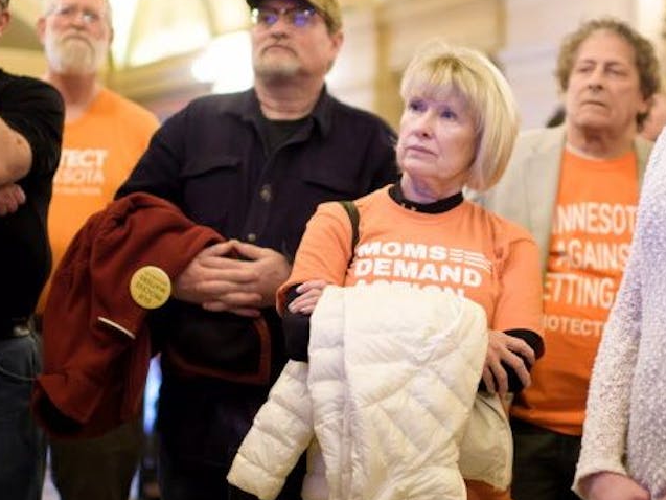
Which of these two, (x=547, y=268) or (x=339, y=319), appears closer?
(x=339, y=319)

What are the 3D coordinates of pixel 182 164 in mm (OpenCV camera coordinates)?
(-344, -197, 2795)

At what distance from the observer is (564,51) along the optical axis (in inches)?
129

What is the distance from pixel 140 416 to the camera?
337 cm

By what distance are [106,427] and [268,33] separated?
0.94 meters

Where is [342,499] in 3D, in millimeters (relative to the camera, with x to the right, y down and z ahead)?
(18, 425, 2073)

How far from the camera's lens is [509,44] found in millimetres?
9954

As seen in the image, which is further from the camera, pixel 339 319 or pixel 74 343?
pixel 74 343

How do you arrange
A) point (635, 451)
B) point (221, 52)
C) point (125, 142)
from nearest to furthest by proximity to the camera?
point (635, 451) < point (125, 142) < point (221, 52)

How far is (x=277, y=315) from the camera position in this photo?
2622mm

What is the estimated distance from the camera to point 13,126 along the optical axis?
2.64 m

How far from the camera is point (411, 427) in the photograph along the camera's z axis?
2029mm

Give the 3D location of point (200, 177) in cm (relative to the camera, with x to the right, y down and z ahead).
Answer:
(-30, -17, 276)

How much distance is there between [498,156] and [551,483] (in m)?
0.94

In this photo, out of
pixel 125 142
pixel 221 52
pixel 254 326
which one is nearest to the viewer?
pixel 254 326

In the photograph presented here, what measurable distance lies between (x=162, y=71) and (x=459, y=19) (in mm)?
5440

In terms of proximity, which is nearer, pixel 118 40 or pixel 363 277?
pixel 363 277

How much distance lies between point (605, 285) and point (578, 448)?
1.31 feet

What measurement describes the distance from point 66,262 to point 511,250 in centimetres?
98

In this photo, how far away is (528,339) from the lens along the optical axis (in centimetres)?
217

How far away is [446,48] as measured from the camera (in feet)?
7.74

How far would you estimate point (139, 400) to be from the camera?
2732 mm

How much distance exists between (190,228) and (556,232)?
96cm
